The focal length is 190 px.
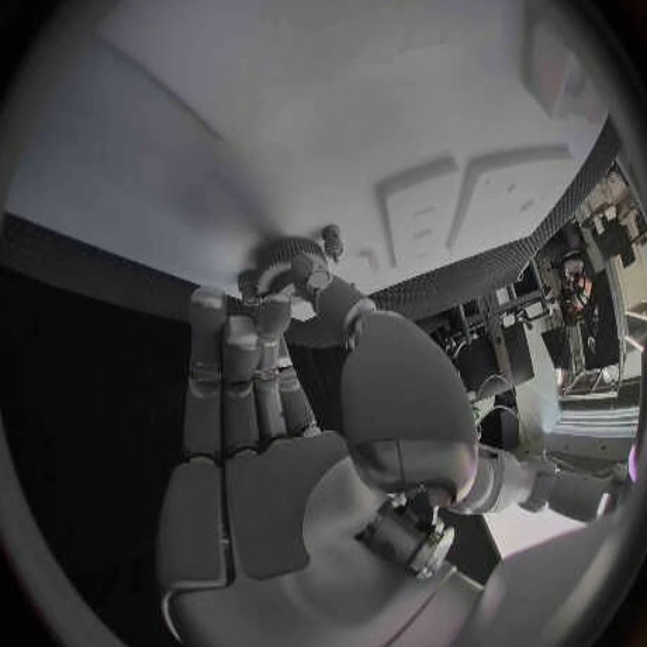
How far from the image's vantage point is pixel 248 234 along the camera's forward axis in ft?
0.382

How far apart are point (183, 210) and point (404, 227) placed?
0.150 metres

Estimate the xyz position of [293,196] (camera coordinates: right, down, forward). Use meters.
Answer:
(-0.017, -0.059, 0.099)

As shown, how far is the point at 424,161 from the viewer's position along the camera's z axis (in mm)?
86

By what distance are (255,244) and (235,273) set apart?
38 millimetres

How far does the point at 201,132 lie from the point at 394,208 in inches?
4.50

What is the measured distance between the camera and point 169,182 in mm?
64

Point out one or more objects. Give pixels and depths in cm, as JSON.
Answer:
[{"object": "board", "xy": [341, 114], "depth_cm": 6.1}]

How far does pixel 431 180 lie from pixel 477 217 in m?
0.087

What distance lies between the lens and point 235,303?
0.691ft

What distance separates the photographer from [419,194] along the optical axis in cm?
10.2

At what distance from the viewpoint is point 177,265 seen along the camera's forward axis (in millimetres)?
118

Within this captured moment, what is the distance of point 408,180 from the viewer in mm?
95

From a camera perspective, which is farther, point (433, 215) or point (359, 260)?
point (359, 260)

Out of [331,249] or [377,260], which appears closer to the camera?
[331,249]

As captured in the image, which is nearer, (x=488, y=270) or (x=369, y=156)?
(x=369, y=156)

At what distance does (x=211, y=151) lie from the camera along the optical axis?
61 millimetres

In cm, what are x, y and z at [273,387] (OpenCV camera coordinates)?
(-3.0, 3.1, 10.9)
